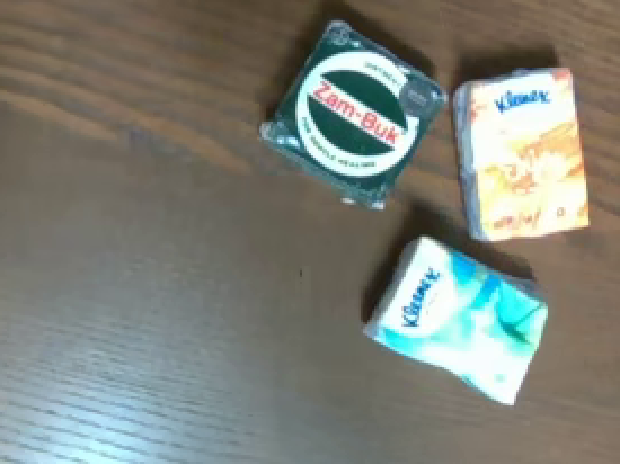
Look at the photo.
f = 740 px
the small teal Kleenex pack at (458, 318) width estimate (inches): 1.9
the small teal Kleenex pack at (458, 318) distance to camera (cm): 32.2
